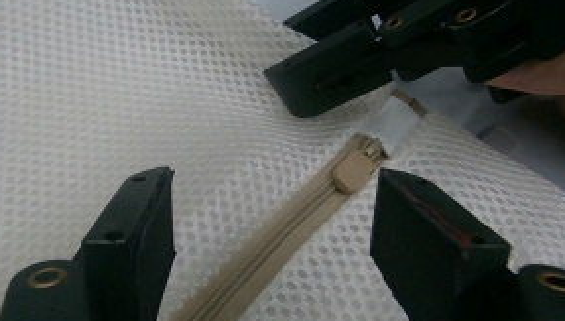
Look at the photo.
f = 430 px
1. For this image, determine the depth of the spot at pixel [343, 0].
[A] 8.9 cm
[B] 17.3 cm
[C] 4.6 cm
[B]
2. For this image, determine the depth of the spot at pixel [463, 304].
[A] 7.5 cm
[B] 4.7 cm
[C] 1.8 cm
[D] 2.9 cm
[A]
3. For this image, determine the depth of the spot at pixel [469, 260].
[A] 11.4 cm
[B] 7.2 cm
[B]
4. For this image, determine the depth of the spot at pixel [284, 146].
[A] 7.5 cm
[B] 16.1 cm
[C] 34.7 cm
[B]
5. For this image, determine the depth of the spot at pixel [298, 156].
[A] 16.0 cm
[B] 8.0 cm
[A]
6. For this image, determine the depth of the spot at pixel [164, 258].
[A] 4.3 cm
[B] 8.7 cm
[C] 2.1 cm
[B]
